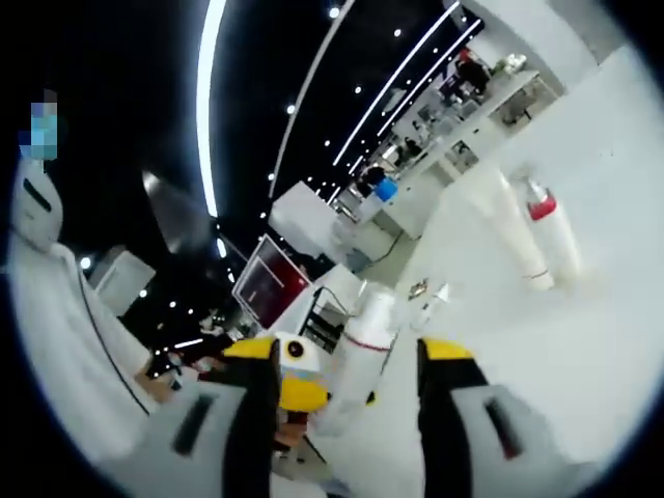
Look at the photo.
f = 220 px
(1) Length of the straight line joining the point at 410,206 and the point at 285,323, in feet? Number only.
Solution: 8.5
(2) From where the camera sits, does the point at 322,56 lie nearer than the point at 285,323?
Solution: nope
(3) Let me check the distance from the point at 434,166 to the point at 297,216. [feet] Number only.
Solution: 10.6
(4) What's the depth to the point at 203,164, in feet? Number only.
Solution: 6.0
